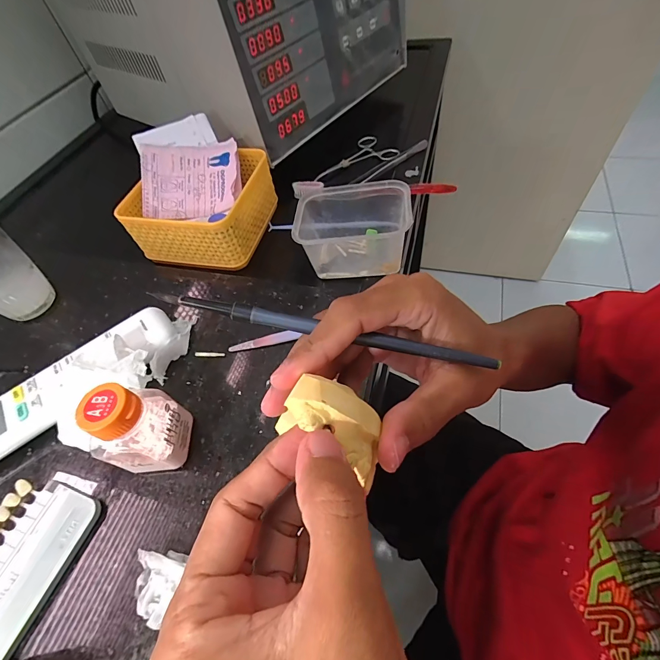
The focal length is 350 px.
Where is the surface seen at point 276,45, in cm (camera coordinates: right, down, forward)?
(-5.9, -31.6, 38.3)

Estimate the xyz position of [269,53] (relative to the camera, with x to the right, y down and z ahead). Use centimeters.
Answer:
(-6.7, -30.3, 37.8)

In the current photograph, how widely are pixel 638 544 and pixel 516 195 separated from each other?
103.0 cm

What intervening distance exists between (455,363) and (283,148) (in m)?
0.379

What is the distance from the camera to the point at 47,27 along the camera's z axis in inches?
23.09

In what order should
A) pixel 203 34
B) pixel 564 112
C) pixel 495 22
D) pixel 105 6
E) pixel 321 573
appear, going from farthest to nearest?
pixel 564 112
pixel 495 22
pixel 105 6
pixel 203 34
pixel 321 573

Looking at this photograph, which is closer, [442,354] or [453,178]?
[442,354]

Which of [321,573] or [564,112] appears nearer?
[321,573]

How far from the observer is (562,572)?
0.986ft

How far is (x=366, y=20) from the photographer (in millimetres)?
471

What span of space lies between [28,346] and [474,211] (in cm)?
113.3

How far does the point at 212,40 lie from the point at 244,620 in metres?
0.460

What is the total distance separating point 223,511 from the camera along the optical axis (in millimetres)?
123

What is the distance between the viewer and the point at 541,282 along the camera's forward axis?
1.216 m

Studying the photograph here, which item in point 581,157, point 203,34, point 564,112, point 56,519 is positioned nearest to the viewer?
point 56,519

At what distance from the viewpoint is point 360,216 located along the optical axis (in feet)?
1.252

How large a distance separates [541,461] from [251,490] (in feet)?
1.416

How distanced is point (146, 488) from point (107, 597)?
0.059 m

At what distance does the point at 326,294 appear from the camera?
12.26 inches

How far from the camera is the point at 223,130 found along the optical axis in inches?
17.04

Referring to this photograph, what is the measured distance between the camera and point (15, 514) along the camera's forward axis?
0.229 meters

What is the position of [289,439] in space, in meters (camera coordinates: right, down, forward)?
(-0.016, 0.043, 0.135)

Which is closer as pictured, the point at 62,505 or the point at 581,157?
the point at 62,505
